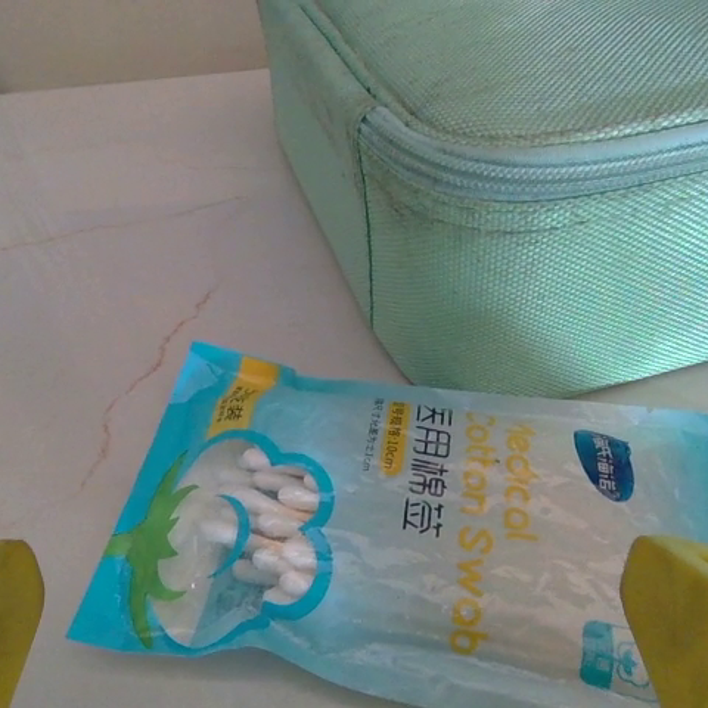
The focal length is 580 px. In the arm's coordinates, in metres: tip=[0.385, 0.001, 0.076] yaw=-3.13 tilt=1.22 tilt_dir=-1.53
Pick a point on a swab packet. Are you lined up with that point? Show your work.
Swab packet: at (407, 515)
Where the gripper would land if it went straight down: (351, 669)
Error right in the image ~ 0.016 m
Error up in the image ~ 0.035 m
Image right, in the arm's axes = (cos(yaw), sin(yaw)) = (cos(-3.13), sin(-3.13)) = (-1.000, -0.012)
Image up, in the arm's axes = (-sin(yaw), cos(yaw)) = (0.012, -1.000)
Move = error right * image right + error up * image up = 0.016 * (-1.000, -0.012) + 0.035 * (0.012, -1.000) = (-0.016, -0.035) m
New position = tip + move = (0.385, 0.001) + (-0.016, -0.035) = (0.369, -0.034) m
Length of the move = sqrt((-0.016)**2 + (-0.035)**2) = 0.038 m
Lined up (within 0.02 m)? 0.038 >= 0.02, so no
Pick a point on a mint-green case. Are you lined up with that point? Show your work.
Mint-green case: at (555, 179)
Where the gripper would land if it went straight down: (351, 669)
Error right in the image ~ 0.053 m
Error up in the image ~ 0.074 m
Image right, in the arm's axes = (cos(yaw), sin(yaw)) = (cos(-3.13), sin(-3.13)) = (-1.000, -0.012)
Image up, in the arm's axes = (-sin(yaw), cos(yaw)) = (0.012, -1.000)
Move = error right * image right + error up * image up = 0.053 * (-1.000, -0.012) + 0.074 * (0.012, -1.000) = (-0.052, -0.075) m
New position = tip + move = (0.385, 0.001) + (-0.052, -0.075) = (0.333, -0.074) m
Length of the move = sqrt((-0.052)**2 + (-0.075)**2) = 0.091 m
Lined up (within 0.02 m)? 0.091 >= 0.02, so no
